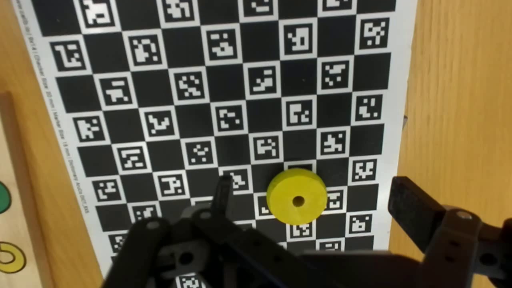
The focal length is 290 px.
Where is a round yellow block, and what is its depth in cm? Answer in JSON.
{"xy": [296, 191], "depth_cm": 17.4}
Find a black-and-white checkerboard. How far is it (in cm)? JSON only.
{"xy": [212, 88], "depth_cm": 16.1}
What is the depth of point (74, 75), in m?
0.156
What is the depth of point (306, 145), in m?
0.174
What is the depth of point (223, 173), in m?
0.179
